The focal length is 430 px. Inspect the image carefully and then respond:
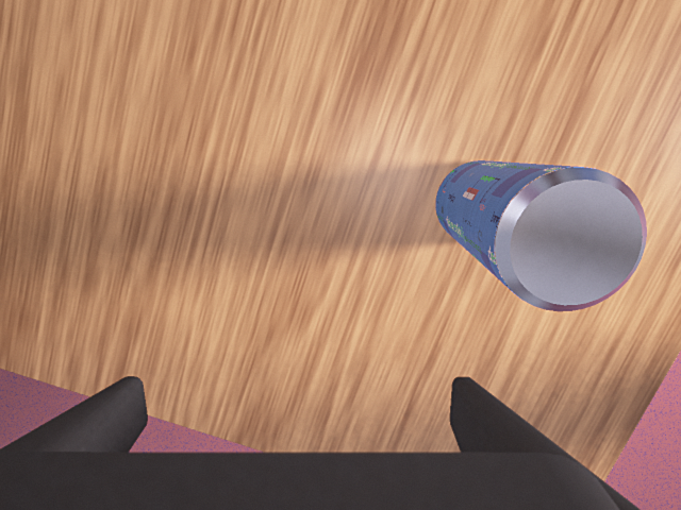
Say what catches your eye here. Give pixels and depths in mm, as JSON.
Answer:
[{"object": "can", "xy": [546, 228], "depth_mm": 149}]

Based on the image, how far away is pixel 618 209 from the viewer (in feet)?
0.479

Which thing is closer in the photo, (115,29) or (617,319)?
(115,29)

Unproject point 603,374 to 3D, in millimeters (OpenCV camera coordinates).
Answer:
(187, 85, 304)

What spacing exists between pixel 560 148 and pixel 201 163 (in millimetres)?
230

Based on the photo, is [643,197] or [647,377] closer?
[643,197]

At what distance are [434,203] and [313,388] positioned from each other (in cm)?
16.0

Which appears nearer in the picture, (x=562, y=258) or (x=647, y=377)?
(x=562, y=258)

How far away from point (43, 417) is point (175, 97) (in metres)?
1.326

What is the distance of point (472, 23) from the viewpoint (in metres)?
0.255

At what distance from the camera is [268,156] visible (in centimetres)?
27.9

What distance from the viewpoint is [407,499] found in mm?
32

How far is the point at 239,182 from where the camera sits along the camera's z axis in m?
0.284

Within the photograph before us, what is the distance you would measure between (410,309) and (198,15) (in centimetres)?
23.2

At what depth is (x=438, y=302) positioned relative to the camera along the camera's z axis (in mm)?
297

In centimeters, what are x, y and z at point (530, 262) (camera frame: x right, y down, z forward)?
(6.7, 0.3, 15.2)

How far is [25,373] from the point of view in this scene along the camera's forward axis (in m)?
0.325

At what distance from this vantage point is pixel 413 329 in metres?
0.302
